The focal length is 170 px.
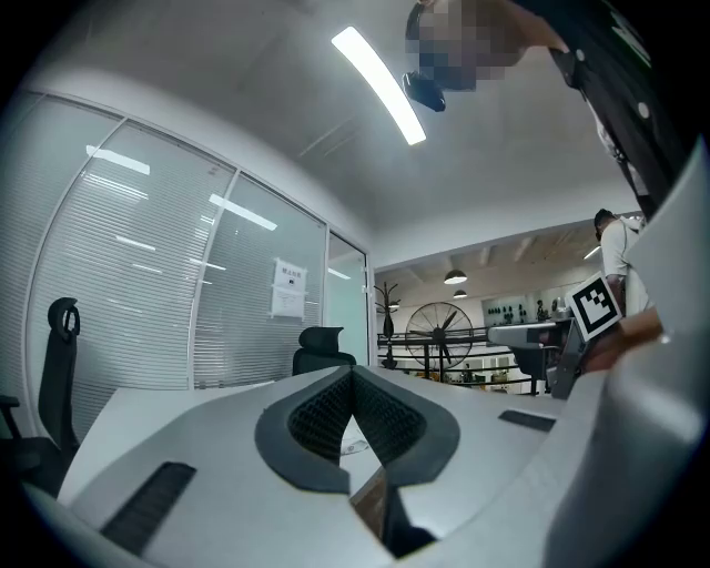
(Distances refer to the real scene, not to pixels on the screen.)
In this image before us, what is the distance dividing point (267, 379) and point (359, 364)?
130.2 cm

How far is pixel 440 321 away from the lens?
1.782 m

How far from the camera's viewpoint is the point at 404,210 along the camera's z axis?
260.9 centimetres

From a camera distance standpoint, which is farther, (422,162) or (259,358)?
(422,162)

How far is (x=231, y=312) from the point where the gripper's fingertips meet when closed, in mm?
1164

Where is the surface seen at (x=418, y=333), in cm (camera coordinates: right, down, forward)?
(78.5, 56.9, 181.3)

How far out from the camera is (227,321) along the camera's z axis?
0.929 meters

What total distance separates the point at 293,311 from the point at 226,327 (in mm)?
539

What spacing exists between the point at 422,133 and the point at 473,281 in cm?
650.5

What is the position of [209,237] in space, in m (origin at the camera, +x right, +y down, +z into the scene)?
(-0.927, -0.304, 0.888)

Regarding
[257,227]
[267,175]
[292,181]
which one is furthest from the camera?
[292,181]

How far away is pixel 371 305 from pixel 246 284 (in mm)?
1734

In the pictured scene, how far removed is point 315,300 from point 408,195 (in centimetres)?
239.9

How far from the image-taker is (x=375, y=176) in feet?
8.117

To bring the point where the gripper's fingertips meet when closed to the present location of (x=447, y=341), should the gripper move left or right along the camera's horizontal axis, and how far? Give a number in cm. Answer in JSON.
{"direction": "right", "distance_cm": 104.8}

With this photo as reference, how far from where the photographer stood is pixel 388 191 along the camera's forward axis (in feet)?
9.068

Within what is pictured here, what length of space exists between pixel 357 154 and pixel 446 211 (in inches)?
60.98

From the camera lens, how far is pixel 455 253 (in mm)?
2131

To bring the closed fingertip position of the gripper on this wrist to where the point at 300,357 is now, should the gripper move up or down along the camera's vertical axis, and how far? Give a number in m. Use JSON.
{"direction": "down", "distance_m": 0.444}

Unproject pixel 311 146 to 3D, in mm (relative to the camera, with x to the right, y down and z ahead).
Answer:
(-431, -1506, 1512)

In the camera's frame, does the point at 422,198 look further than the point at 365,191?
No

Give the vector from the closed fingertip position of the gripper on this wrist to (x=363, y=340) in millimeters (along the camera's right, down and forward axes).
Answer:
(165, 712, 2109)

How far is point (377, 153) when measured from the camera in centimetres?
205.1

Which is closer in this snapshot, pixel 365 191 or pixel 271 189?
pixel 271 189

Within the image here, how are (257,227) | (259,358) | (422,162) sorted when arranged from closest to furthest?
(259,358) < (257,227) < (422,162)

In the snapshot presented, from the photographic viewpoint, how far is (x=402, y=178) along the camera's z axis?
2439mm

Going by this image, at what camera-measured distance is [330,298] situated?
1.797 m
